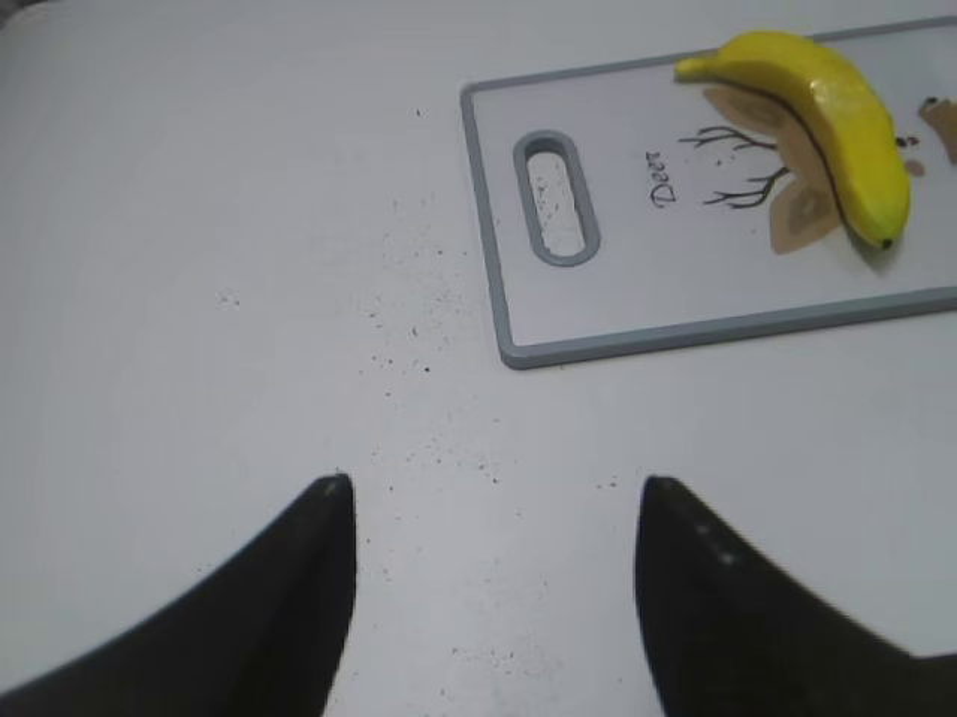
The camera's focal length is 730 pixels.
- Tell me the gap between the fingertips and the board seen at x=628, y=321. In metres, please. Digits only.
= 0.281
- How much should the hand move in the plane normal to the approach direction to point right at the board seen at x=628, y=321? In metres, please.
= right: 0.073, then down: 0.055
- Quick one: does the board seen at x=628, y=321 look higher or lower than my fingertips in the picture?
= higher
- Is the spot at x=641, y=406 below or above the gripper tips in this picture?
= above
